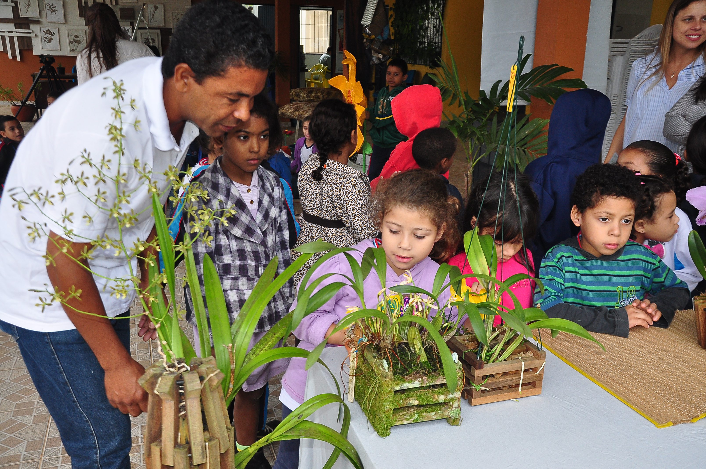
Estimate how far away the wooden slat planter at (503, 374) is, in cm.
106.0
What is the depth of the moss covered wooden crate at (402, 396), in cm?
95.2
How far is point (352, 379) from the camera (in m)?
1.038
